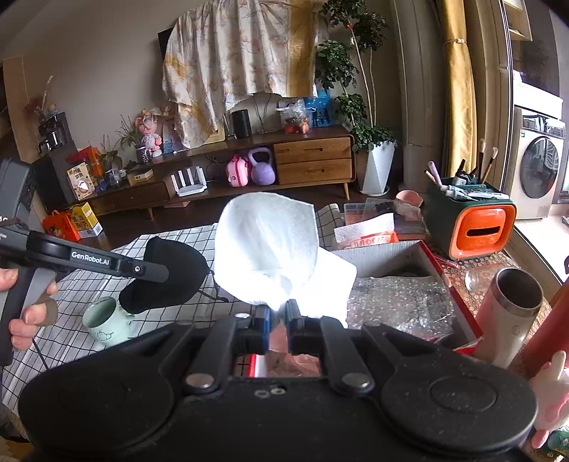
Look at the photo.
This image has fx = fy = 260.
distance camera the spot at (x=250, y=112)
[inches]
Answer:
73.0 inches
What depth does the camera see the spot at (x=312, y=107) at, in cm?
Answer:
173.9 centimetres
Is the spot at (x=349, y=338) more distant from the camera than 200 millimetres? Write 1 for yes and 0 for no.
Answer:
0
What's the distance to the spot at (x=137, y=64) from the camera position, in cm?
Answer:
158.2 centimetres
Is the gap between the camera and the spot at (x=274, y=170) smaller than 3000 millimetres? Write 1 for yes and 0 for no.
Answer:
1
